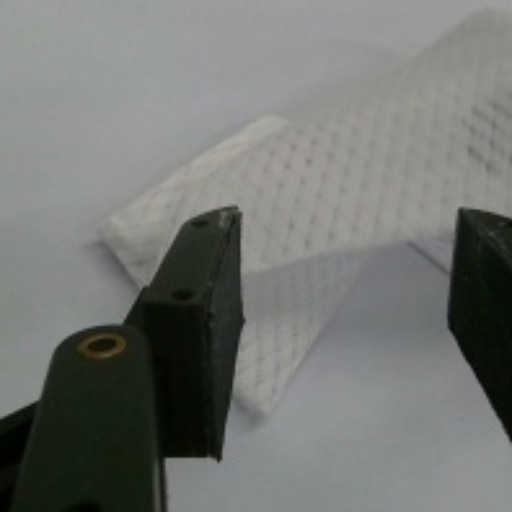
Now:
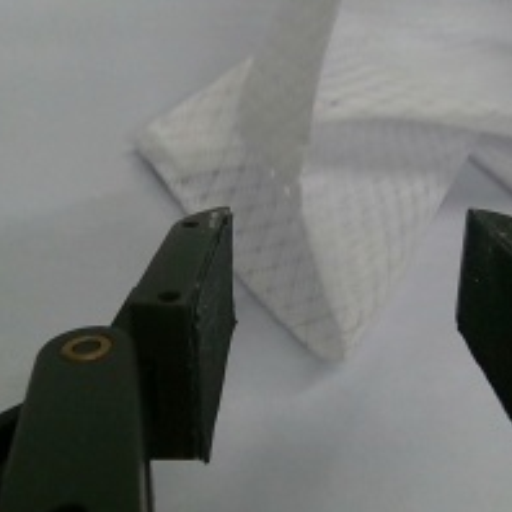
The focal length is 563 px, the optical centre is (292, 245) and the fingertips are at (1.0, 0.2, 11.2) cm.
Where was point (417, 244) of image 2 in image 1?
[343, 310]
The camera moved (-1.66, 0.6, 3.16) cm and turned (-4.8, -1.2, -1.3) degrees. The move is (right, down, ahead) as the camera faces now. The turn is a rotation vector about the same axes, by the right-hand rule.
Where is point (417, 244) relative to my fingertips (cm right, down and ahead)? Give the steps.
Same point in image 1: (343, 310)
Lens distortion: small
Corrected for the turn = (343, 310) rotated by (4.8, 1.2, 1.3) degrees = (354, 264)
Shift in x = 354 - 417 = -63 px
Pixels from centre = 354 - 292 = 62 px
Depth = (focal length * move right - pixels from centre * move ahead) / shift = (563 * (-1.66) - 62 * 3.16) / (-63) = (-934.58 - 195.92) / (-63) = -1130.5 / (-63) = 17.9 cm
Right of the camera = (x - centre x) * depth / focal length = (417 - 292) * 17.9 / 563 = 4.0 cm
Down from the camera = (y - centre y) * depth / focal length = (244 - 245) * 17.9 / 563 = 0.0 cm
From the fingertips = (right, down, depth) - fingertips = (4.0, 0.0, 17.9) - (1.0, 0.2, 11.2) = (3.0, -0.2, 6.7) cm
Between the fingers? no
